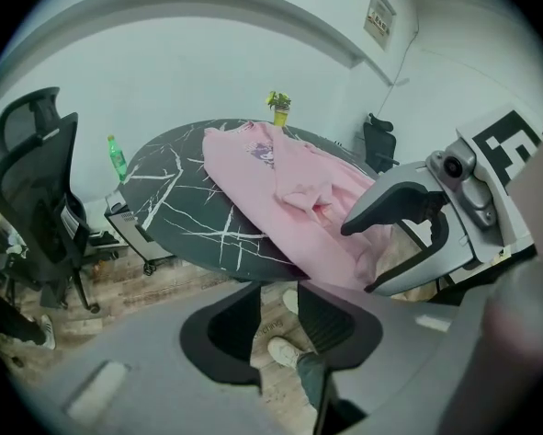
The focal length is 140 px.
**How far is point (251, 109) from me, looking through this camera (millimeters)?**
817 mm

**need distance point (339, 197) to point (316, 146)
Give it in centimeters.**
35.1 cm

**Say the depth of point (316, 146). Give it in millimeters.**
488 mm

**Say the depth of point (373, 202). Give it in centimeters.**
12.1 cm

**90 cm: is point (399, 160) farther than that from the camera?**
yes

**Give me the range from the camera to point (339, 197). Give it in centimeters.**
23.6 cm

